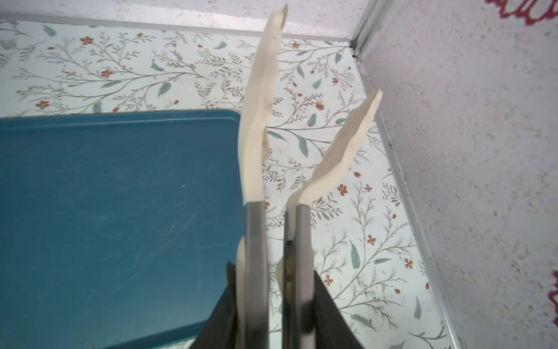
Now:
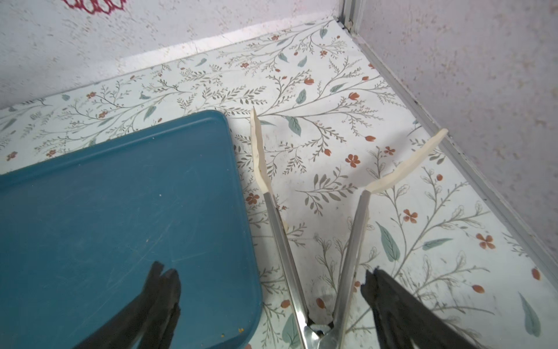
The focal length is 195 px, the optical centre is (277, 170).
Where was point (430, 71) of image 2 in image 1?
[407, 128]
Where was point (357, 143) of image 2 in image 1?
[348, 176]
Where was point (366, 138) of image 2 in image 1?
[354, 173]
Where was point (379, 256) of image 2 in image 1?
[347, 264]
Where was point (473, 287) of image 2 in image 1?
[395, 290]
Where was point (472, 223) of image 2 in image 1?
[404, 251]
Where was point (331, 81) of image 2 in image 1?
[337, 113]
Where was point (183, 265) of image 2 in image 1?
[206, 252]
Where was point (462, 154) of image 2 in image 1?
[409, 196]
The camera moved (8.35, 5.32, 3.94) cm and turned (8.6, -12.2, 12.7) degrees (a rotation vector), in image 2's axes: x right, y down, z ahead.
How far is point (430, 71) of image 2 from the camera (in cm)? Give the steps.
Match in image 1: (407, 128)
Lens distortion: small, but non-square pixels can throw off triangulation
Depth ~ 29.7 cm
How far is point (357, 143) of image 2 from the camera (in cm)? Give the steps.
Match in image 1: (348, 176)
Lens distortion: small
With the camera's turn undone = (348, 176) rotated by (-8.6, 12.2, -12.7) degrees = (404, 185)
Shift in x = 404 - 357 = 47 px
Pixels from centre = 404 - 277 = 127 px
Depth = (focal length * move right - pixels from centre * move ahead) / shift = (195 * 8.35 - 127 * 3.94) / 47 = (1628.25 - 500.38) / 47 = 1127.87 / 47 = 24.0 cm
